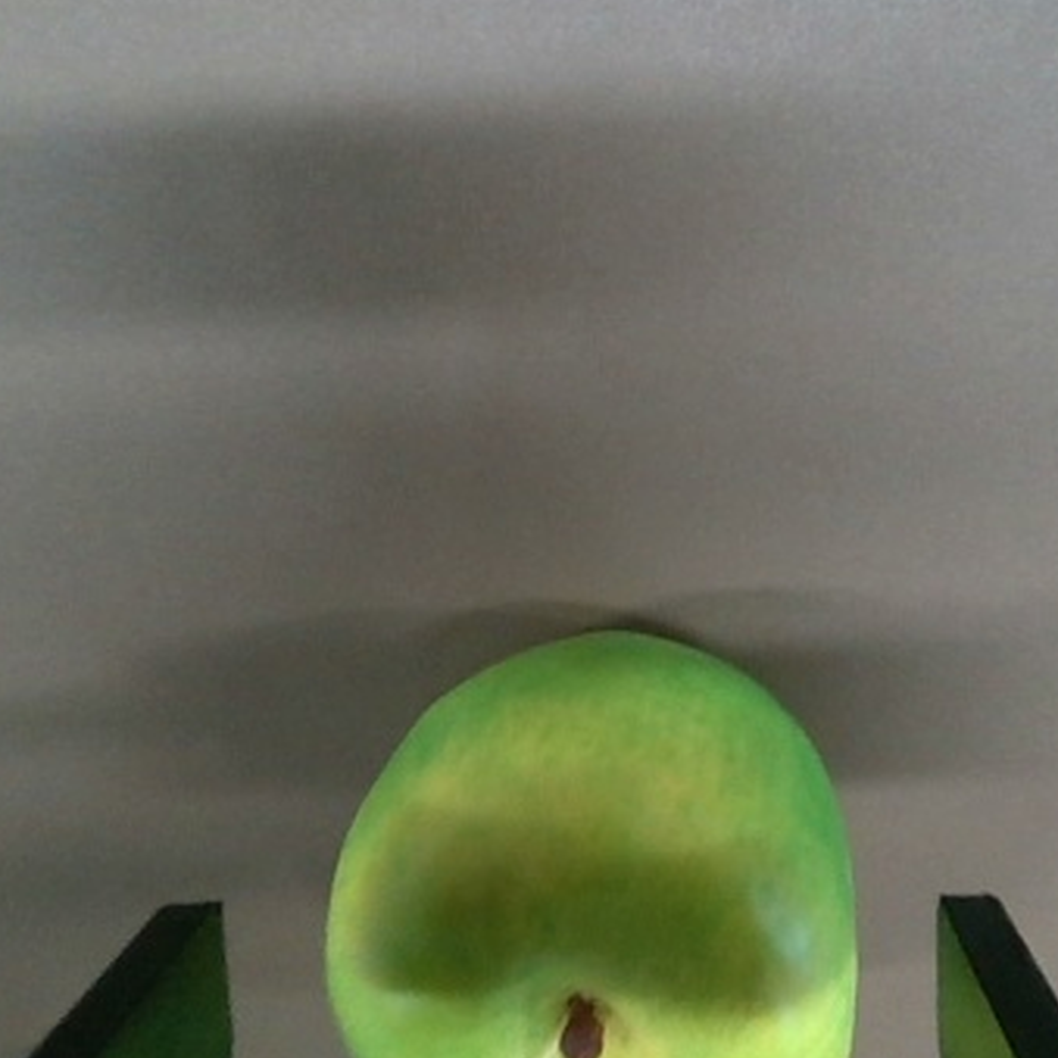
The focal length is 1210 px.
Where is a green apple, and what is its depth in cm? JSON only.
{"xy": [588, 944], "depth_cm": 16.6}
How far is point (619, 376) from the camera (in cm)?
19.3
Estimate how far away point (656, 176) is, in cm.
18.1
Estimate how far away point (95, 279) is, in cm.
18.7
